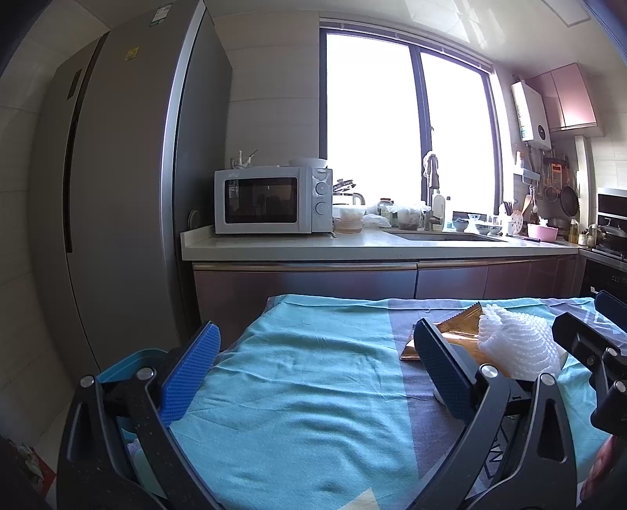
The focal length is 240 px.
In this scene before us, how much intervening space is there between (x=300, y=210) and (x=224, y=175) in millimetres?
325

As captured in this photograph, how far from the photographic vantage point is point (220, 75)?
2.848 feet

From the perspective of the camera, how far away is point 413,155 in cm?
136.1

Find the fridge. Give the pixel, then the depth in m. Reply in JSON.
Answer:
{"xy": [129, 177], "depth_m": 0.528}

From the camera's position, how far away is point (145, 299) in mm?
602

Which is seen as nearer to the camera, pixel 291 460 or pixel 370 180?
pixel 291 460

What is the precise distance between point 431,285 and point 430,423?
25.29 inches

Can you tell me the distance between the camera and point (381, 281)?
2.432 ft

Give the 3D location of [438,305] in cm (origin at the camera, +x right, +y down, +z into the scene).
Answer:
(26.0, 11.0, 46.1)

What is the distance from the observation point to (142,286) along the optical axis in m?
0.593

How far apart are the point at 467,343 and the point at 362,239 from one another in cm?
67.1

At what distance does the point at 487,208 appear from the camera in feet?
4.896

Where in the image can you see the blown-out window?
(408, 133)

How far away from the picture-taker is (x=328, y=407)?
0.731ft

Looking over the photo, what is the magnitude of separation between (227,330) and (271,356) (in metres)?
0.497

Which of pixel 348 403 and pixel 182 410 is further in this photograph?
pixel 348 403

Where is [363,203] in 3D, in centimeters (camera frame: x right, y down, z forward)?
(23.5, -25.3, 117.0)

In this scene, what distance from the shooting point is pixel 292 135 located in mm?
1174

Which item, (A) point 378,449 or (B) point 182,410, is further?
(A) point 378,449
